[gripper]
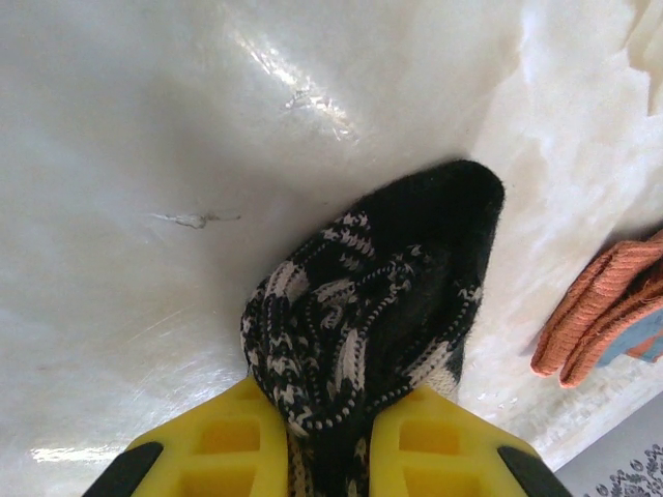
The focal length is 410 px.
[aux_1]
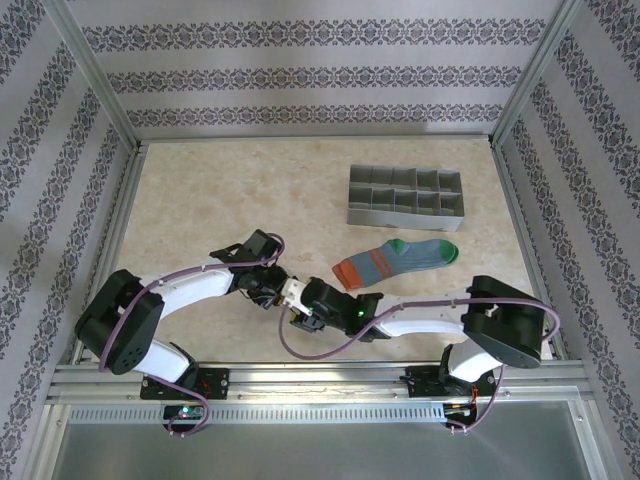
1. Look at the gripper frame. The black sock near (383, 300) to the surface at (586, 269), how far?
5.2 inches
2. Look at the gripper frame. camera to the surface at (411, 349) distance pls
3.2 inches
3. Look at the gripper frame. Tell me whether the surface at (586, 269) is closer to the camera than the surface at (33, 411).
No
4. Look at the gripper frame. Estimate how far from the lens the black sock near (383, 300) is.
3.2 inches
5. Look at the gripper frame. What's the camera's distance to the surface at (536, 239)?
5.4 inches
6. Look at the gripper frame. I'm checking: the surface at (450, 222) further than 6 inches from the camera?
No
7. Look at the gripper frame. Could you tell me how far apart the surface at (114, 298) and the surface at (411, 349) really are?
2.4 inches
